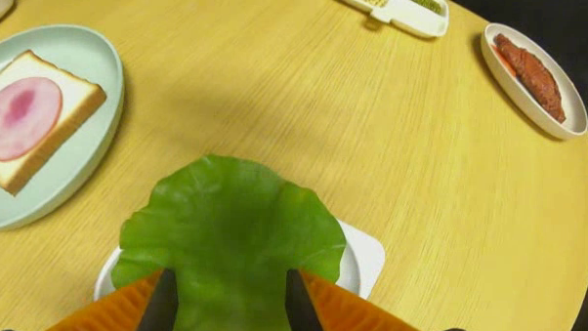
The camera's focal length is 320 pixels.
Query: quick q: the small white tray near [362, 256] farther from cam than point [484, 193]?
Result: no
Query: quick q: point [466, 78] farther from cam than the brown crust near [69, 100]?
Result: yes
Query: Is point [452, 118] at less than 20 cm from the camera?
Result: no
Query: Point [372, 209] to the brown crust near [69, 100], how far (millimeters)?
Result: 237 mm
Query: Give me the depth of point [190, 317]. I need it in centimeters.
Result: 13.7 cm
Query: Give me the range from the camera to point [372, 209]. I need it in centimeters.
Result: 21.9 cm
